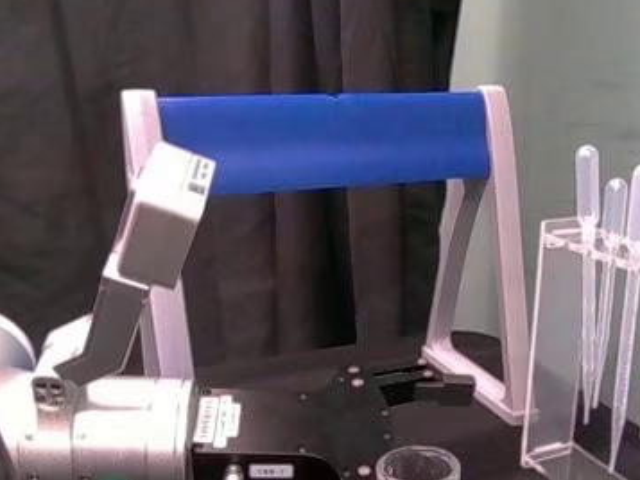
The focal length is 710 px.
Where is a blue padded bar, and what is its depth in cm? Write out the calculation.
Position in the image: (294, 142)
Opposite edges: (323, 95), (325, 186)
Span in the image = √((325 − 323)² + (186 − 95)²) = 91 px
Real span ≈ 6.7 cm
Depth = focal length × real span / span in the image = 710 × 6.7 / 91 = 52.3 cm
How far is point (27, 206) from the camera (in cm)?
110.7
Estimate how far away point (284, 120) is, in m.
0.511
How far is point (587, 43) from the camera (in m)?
1.026
